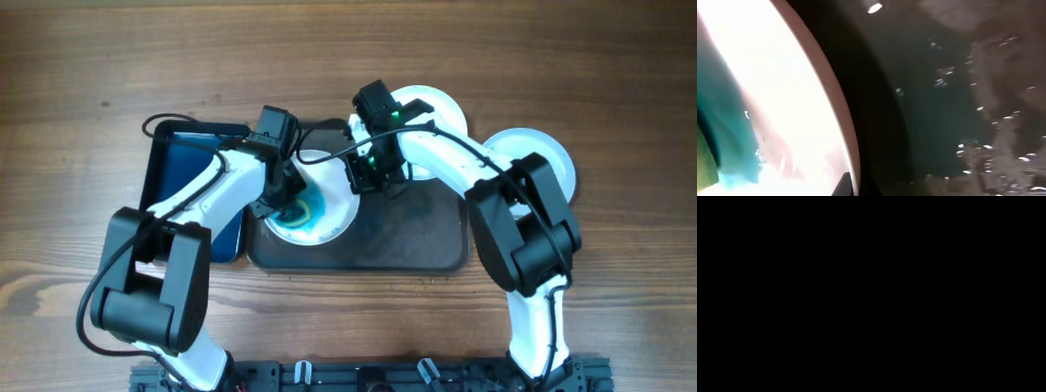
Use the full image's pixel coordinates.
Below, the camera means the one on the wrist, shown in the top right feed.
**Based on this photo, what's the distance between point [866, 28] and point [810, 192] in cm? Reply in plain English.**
The 3D distance between point [866, 28] and point [810, 192] comes to 8.1 centimetres.

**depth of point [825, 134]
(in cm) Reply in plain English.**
Along the camera's viewing axis, point [825, 134] is 8.8 centimetres out.

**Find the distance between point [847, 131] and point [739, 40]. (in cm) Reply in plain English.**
distance from point [847, 131] to point [739, 40] is roughly 5.9 centimetres

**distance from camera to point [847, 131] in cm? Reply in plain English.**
Measured from the camera, point [847, 131] is 7.8 centimetres away.

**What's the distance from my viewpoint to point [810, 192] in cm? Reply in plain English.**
Seen from the camera, point [810, 192] lies at a depth of 10.6 centimetres.

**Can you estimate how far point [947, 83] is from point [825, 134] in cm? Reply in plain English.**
The Euclidean distance from point [825, 134] to point [947, 83] measures 4.9 centimetres.

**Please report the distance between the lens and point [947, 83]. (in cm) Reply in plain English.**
From the viewpoint of this photo, point [947, 83] is 7.2 centimetres away.

